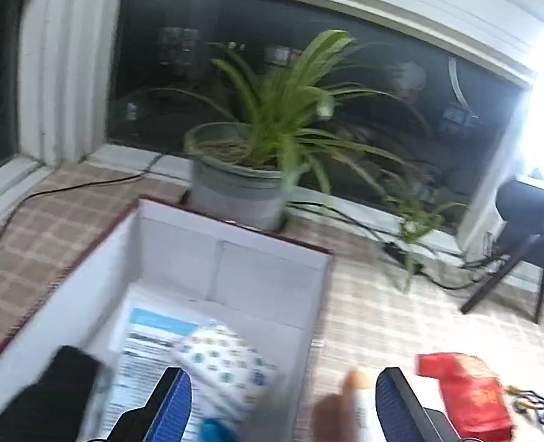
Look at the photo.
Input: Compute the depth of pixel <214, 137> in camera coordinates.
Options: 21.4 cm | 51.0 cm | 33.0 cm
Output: 51.0 cm
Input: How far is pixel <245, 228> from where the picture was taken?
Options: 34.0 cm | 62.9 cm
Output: 34.0 cm
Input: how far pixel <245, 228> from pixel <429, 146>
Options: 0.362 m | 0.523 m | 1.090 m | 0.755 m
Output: 0.362 m
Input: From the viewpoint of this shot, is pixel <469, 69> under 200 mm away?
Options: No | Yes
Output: No
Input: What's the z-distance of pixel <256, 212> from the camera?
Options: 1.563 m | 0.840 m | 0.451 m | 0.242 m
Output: 0.451 m
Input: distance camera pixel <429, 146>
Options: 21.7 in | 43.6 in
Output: 21.7 in
